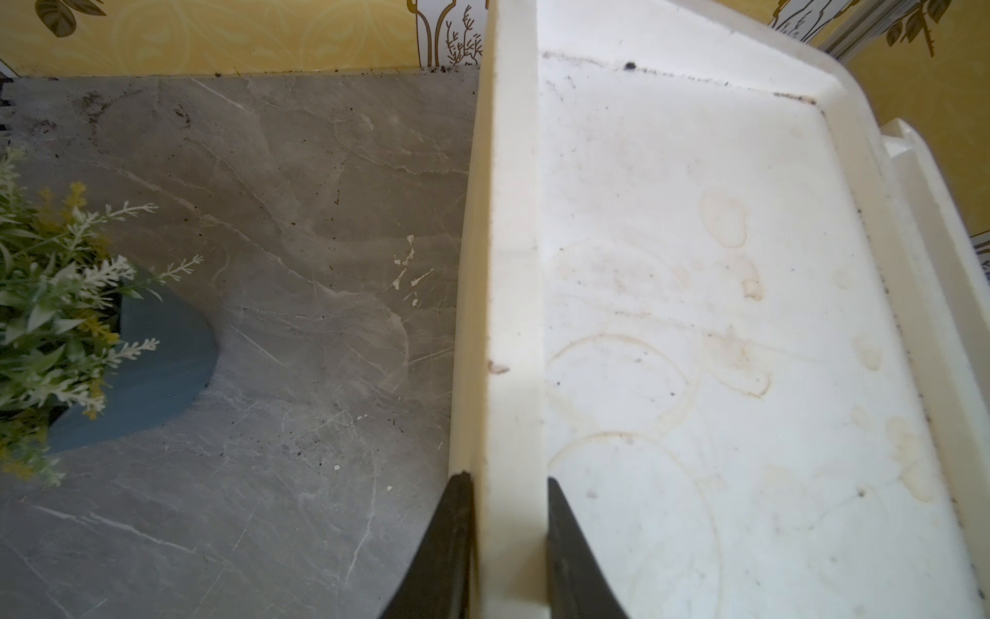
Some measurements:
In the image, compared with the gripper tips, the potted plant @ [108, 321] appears higher.
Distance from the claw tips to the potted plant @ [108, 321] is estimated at 9.6 inches.
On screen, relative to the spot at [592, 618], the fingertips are higher.
